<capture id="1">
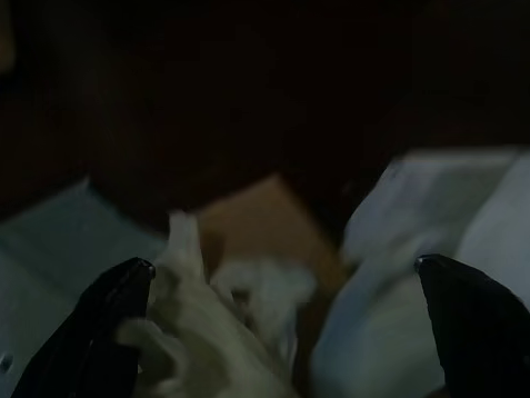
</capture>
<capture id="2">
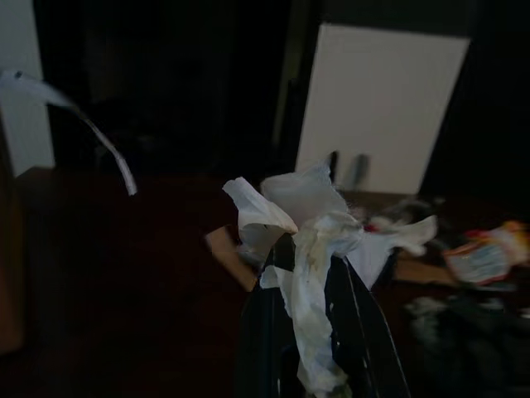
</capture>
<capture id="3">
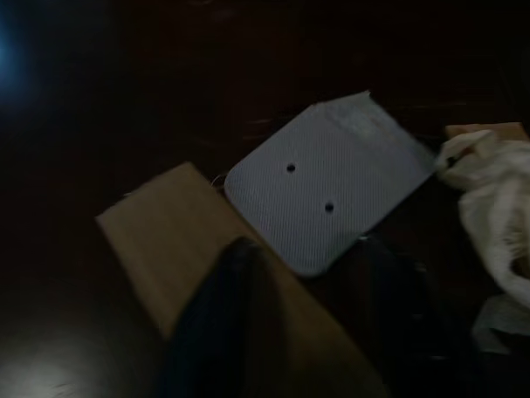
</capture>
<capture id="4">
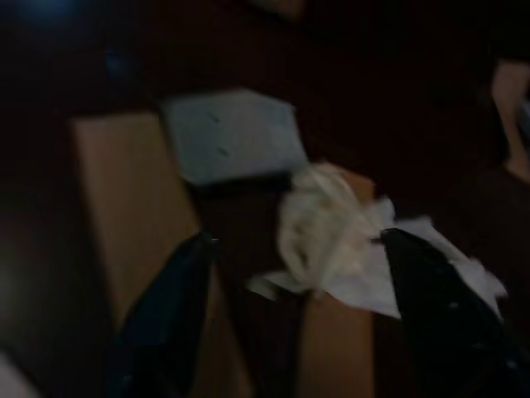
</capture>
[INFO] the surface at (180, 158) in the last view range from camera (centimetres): 18.5
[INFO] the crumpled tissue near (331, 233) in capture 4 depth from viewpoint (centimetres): 17.4
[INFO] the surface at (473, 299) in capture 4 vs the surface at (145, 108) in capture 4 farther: surface at (145, 108) in capture 4
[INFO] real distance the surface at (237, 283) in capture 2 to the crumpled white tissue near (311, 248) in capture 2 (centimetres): 34.6
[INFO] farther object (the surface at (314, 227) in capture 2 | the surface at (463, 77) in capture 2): surface at (463, 77) in capture 2
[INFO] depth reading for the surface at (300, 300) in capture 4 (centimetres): 17.4
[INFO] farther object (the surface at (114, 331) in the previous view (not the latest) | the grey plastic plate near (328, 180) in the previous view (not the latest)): grey plastic plate near (328, 180) in the previous view (not the latest)
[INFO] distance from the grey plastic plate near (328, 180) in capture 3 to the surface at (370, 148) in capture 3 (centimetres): 2.6
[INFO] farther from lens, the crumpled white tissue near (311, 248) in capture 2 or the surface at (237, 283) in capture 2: surface at (237, 283) in capture 2
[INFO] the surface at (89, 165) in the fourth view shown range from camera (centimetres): 16.5
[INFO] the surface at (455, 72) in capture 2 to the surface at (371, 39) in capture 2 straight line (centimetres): 22.0
